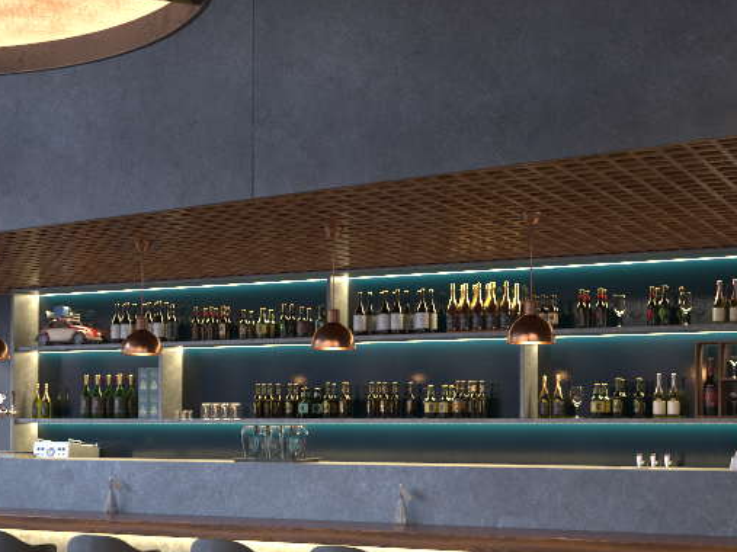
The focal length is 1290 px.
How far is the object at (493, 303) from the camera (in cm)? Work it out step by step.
Endpoints: (491, 282), (492, 330)
Actual span: about 32.3 cm
Span in the image = sqrt((492 - 491)^2 + (330 - 282)^2) = 48 px
Distance = focal length * actual span / span in the image = 1290 * 32.3 / 48 = 868.1 cm
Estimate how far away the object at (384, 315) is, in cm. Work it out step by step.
Endpoints: (384, 290), (384, 334)
Actual span: about 30.1 cm
Span in the image = 334 - 290 = 44 px
Distance = focal length * actual span / span in the image = 1290 * 30.1 / 44 = 882.5 cm
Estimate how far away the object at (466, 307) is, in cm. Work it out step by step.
Endpoints: (465, 284), (465, 331)
Actual span: about 31.9 cm
Span in the image = 331 - 284 = 47 px
Distance = focal length * actual span / span in the image = 1290 * 31.9 / 47 = 875.6 cm
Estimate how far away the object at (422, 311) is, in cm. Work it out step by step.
Endpoints: (421, 289), (421, 333)
Actual span: about 30.4 cm
Span in the image = 333 - 289 = 44 px
Distance = focal length * actual span / span in the image = 1290 * 30.4 / 44 = 891.3 cm
